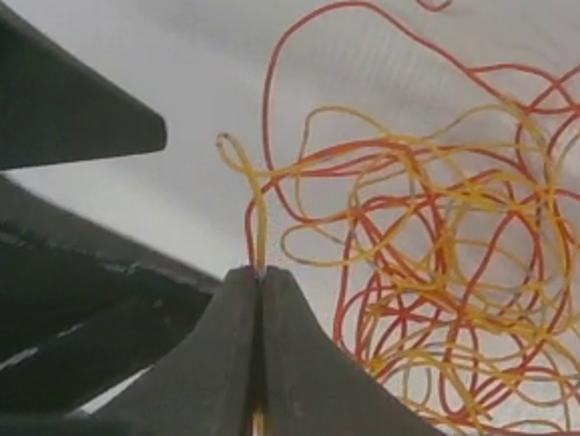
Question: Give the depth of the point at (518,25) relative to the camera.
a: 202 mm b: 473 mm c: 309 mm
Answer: c

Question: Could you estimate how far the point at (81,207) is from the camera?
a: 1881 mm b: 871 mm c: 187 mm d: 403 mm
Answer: d

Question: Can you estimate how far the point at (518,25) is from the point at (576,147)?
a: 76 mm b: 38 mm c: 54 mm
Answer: c

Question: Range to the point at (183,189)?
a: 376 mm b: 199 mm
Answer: a

